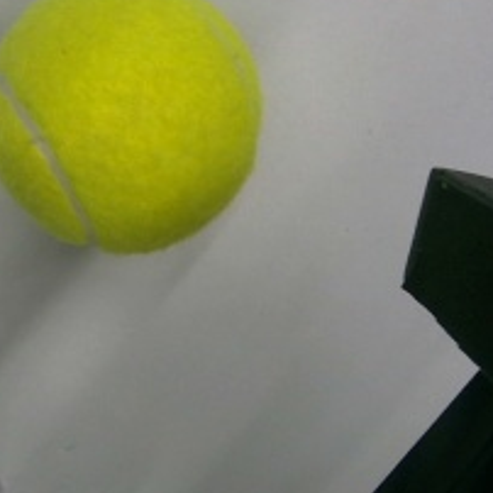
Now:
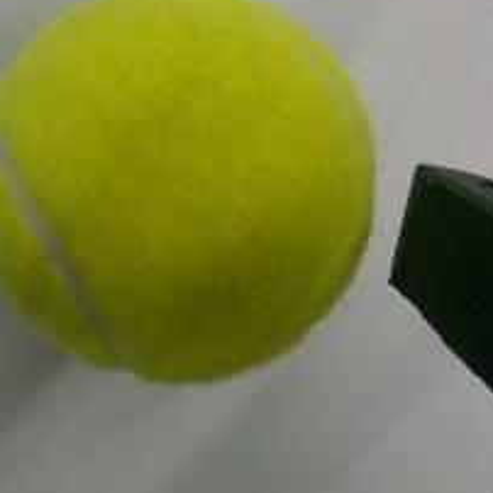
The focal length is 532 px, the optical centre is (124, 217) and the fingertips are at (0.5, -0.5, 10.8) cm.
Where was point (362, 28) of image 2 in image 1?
[275, 15]
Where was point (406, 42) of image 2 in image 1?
[311, 26]
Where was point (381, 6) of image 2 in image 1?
out of view
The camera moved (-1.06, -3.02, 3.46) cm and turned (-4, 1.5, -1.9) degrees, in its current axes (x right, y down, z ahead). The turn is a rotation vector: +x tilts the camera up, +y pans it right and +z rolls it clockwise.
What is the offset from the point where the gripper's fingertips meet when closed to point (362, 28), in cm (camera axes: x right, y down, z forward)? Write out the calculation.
Same point in image 1: (275, 15)
Lens distortion: small
Corrected for the turn = (275, 15) rotated by (4, -1.5, 1.9) degrees = (272, -22)
Parallax in x = 272 - 362 = -90 px
Pixels from centre = 272 - 124 = 148 px
Depth = (focal length × move right - pixels from centre × move ahead) / parallax = (532 × (-1.06) - 148 × 3.46) / (-90) = (-563.92 - 512.08) / (-90) = -1076 / (-90) = 12.0 cm
Right of the camera = (x - centre x) × depth / focal length = (362 - 124) × 12.0 / 532 = 5.4 cm
Down from the camera = (y - centre y) × depth / focal length = (28 - 217) × 12.0 / 532 = -4.3 cm
Offset = (right, down, depth) - fingertips = (5.4, -4.3, 12.0) - (0.5, -0.5, 10.8) = (4.9, -3.8, 1.2) cm
Between the fingers? no
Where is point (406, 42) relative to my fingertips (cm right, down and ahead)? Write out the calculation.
Same point in image 1: (311, 26)
Lens distortion: small
Corrected for the turn = (311, 26) rotated by (4, -1.5, 1.9) degrees = (307, -9)
Parallax in x = 307 - 406 = -99 px
Pixels from centre = 307 - 124 = 183 px
Depth = (focal length × move right - pixels from centre × move ahead) / parallax = (532 × (-1.06) - 183 × 3.46) / (-99) = (-563.92 - 633.18) / (-99) = -1197.1 / (-99) = 12.1 cm
Right of the camera = (x - centre x) × depth / focal length = (406 - 124) × 12.1 / 532 = 6.4 cm
Down from the camera = (y - centre y) × depth / focal length = (42 - 217) × 12.1 / 532 = -4.0 cm
Offset = (right, down, depth) - fingertips = (6.4, -4.0, 12.1) - (0.5, -0.5, 10.8) = (5.9, -3.5, 1.3) cm
Between the fingers? no
